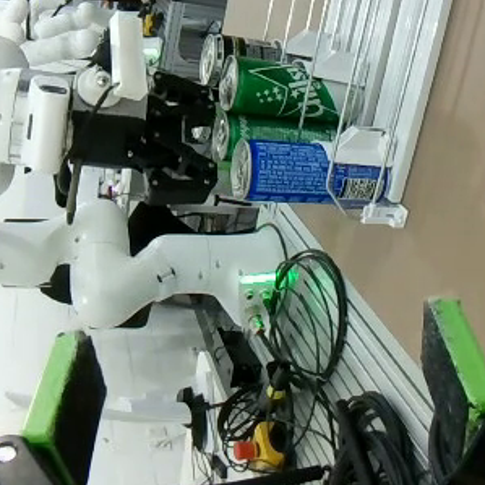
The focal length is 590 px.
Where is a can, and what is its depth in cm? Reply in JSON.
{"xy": [260, 88], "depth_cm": 53.0}
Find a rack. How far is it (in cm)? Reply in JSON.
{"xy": [364, 5], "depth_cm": 59.7}
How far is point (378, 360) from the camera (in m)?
0.799
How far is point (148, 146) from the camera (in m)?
0.521
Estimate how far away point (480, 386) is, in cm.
10.1
